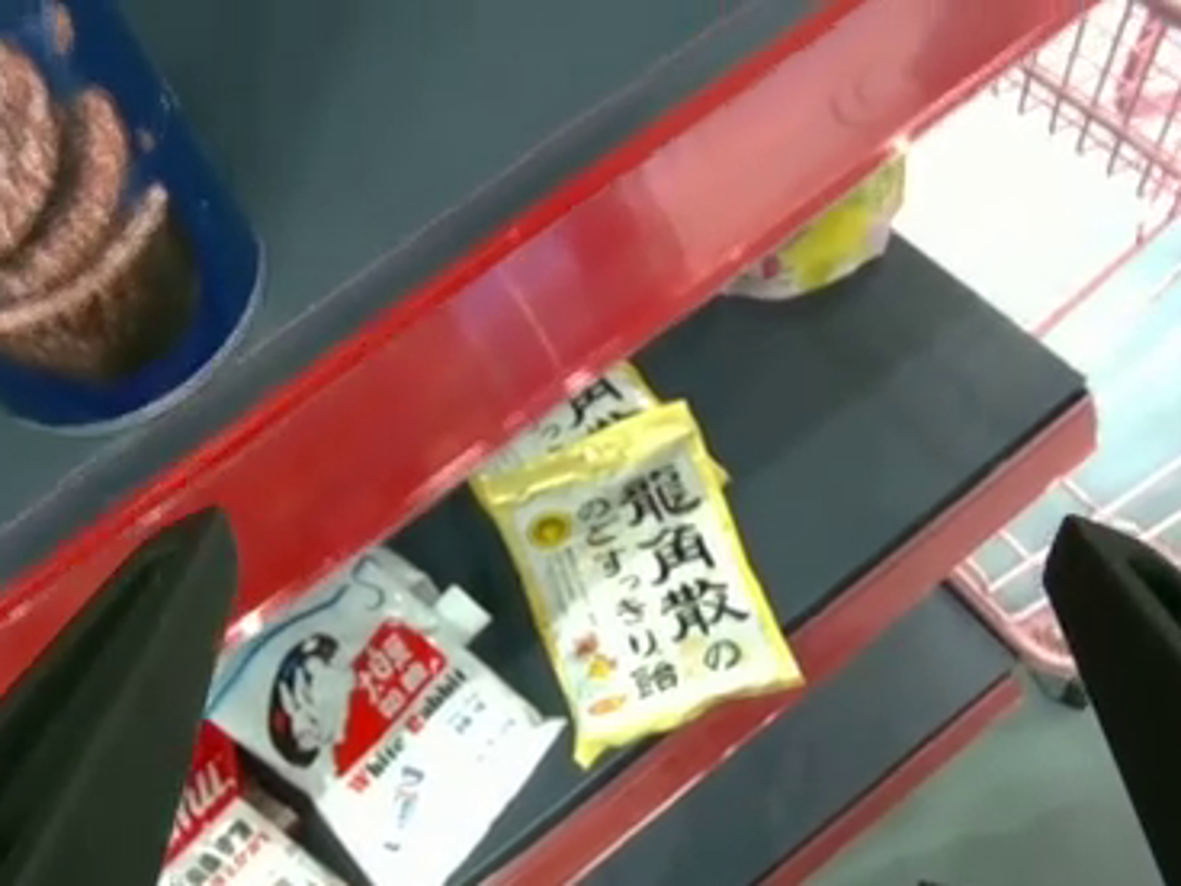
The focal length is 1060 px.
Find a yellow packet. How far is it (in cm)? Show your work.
Pixel: (611, 515)
Endpoints: (536, 619), (739, 540)
Size in the image = sqrt((739 - 536)**2 + (619 - 540)**2) = 218 px
Physical size ~ 12.6 cm
Depth = focal length * physical size / size in the image = 1060 * 12.6 / 218 = 61.3 cm
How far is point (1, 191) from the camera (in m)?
0.159
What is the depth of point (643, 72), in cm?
21.8
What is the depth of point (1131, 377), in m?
1.152
